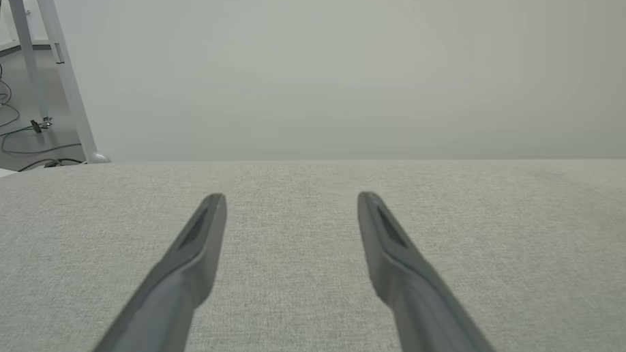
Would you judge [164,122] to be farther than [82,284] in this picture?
Yes

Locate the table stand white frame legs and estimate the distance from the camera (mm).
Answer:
(56,31), 513 mm

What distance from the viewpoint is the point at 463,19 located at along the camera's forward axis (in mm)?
557

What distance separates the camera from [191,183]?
1.153 ft

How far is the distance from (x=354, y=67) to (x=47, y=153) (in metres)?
1.193

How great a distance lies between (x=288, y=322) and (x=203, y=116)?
48.7 cm

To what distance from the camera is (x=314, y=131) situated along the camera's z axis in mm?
643

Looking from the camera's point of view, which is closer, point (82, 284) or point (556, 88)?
point (82, 284)

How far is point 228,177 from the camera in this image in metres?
0.371

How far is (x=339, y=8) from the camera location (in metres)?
0.533

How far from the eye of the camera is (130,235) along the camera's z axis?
0.270m

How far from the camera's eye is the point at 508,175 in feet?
1.374

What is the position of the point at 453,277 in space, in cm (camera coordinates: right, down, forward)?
(10.4, 7.6, 25.7)

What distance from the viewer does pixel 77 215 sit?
29.1 cm

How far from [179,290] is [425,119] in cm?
63.8

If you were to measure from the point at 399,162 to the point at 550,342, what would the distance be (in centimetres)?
26.0

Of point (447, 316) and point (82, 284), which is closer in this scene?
point (447, 316)

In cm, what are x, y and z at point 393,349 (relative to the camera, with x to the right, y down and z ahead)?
(4.8, 10.5, 20.4)
